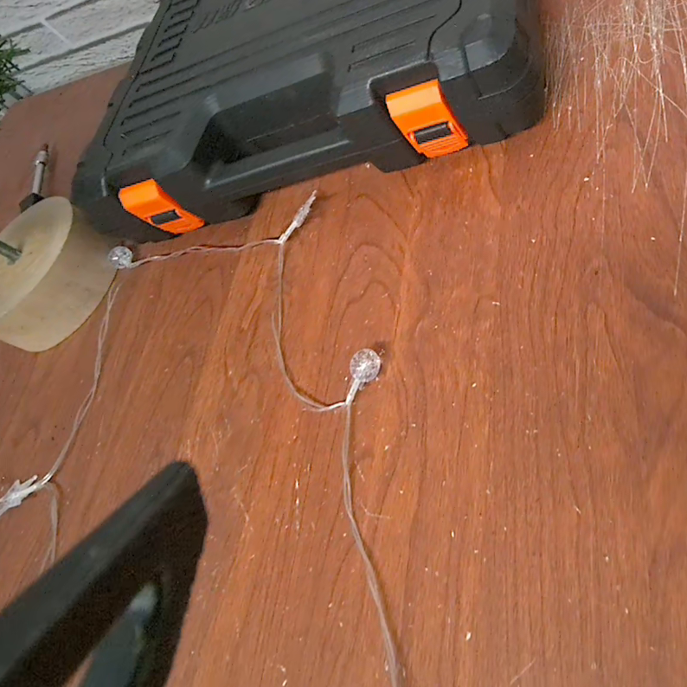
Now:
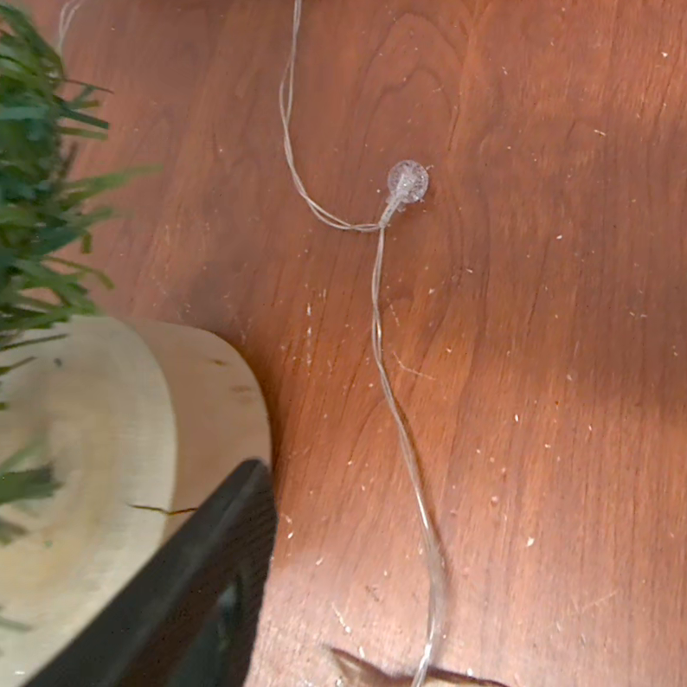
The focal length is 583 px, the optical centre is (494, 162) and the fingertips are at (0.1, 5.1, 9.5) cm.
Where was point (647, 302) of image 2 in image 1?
[537, 420]
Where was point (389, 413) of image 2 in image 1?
[359, 554]
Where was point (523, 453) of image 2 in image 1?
[459, 562]
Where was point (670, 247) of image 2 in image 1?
[549, 375]
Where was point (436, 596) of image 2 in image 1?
out of view
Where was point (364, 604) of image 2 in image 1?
out of view
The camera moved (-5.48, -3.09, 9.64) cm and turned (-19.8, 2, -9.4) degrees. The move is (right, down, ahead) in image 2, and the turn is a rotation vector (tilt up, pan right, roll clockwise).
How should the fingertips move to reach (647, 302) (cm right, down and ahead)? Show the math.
In image 1: (537, 420)
Lens distortion: small
Without the rotation = (537, 420) rotated by (19.8, -2, 9.4) degrees = (490, 206)
Shift in x = 490 - 647 = -157 px
Pixels from centre = 490 - 494 = -4 px
Depth = (focal length · move right - pixels from centre · move ahead) / shift = (583 · (-5.48) - (-4) · 9.64) / (-157) = (-3194.84 - (-38.56)) / (-157) = -3156.28 / (-157) = 20.1 cm
Right of the camera ≈ 5.3 cm
Down from the camera ≈ 4.5 cm
Offset = (right, down, depth) - fingertips = (5.3, 4.5, 20.1) - (0.1, 5.1, 9.5) = (5.2, -0.6, 10.6) cm
Would the fingertips close on that exact spot? no
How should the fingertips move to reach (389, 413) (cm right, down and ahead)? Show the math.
In image 1: (359, 554)
Lens distortion: small, but non-square pixels can throw off triangulation
Estimated depth ≈ 22.1 cm
Right of the camera ≈ -4.0 cm
Down from the camera ≈ 8.9 cm
Offset = (right, down, depth) - fingertips = (-4.0, 8.9, 22.1) - (0.1, 5.1, 9.5) = (-4.1, 3.8, 12.6) cm
Would the fingertips close on that exact spot? no
